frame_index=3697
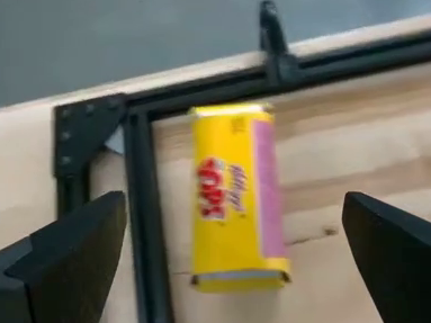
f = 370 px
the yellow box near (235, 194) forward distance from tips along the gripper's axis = 2.7 cm
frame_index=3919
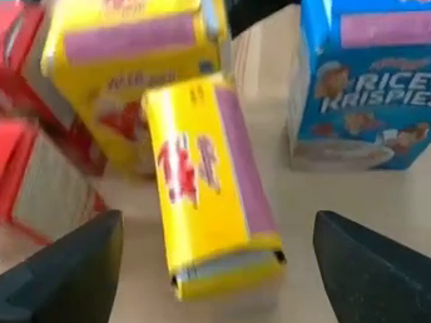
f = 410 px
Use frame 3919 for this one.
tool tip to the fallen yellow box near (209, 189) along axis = 2.6 cm
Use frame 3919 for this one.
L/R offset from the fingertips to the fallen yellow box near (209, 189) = left 0.3 cm
